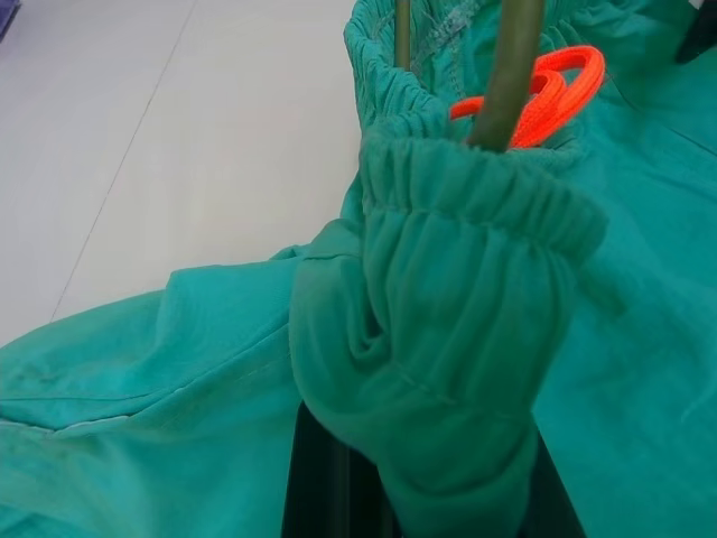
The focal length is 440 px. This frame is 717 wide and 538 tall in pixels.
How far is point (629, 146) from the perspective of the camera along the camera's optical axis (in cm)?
17.0

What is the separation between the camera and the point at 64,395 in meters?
0.152

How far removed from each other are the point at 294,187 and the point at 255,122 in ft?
0.226

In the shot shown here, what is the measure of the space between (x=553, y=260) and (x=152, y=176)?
0.273 metres

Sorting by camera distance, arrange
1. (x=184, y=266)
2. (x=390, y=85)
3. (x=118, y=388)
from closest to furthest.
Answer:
1. (x=390, y=85)
2. (x=118, y=388)
3. (x=184, y=266)

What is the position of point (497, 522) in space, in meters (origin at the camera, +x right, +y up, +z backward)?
(0.019, -0.035, -0.061)

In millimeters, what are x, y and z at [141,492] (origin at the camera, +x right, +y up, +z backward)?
(-66, -67, -133)

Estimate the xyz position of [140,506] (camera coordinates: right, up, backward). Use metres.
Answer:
(-0.066, -0.070, -0.132)

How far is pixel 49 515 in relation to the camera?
14.6 centimetres

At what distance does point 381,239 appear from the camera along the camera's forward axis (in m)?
0.063

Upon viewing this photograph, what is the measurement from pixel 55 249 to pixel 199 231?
98mm

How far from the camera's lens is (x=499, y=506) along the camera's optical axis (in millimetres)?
61

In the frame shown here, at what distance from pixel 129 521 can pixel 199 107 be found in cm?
26.2

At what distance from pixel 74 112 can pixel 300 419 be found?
1.259 ft

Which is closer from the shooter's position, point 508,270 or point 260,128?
point 508,270

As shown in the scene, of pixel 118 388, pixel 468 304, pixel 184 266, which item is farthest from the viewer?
pixel 184 266

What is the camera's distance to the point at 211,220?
0.806 feet

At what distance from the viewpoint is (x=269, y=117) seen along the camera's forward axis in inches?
11.12

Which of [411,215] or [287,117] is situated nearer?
[411,215]

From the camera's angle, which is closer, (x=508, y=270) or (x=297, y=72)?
(x=508, y=270)

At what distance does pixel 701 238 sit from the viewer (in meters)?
0.147

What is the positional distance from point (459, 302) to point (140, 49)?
423mm

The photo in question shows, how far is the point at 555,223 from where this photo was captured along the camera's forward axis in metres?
0.062
